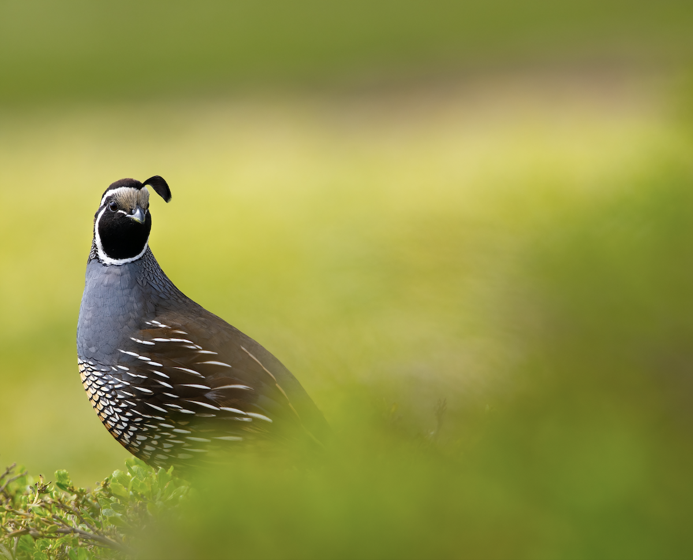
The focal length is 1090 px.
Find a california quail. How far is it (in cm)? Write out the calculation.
Position in the image: (172, 354)
Opposite edges: (93, 221), (243, 445)
Size in the image = sqrt((243 - 93)^2 + (445 - 221)^2) = 270 px
True size ≈ 15.5 cm
Depth = focal length * true size / size in the image = 1090 * 15.5 / 270 = 62.6 cm
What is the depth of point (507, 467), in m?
0.361
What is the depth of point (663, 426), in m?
0.365
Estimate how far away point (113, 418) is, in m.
0.623
